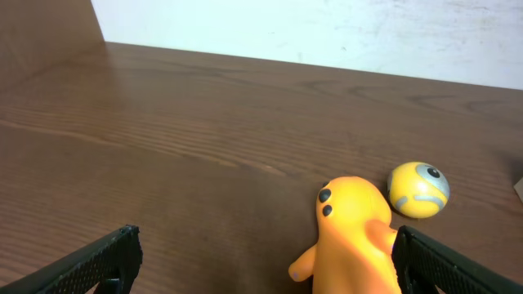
How far does the yellow ball sit to either side of the jaws? Answer in metres. Count right as positive.
0.150
How far does the orange toy sit to either side of the jaws? Answer in metres. Count right as positive.
0.061
In the wrist camera's image, what's the vertical gap between the orange toy and the gripper's pointing direction? Answer in metres. Positive means down.
0.083
fingertips to the yellow ball, forward component along the gripper's pointing direction only? Answer in metres.
0.141
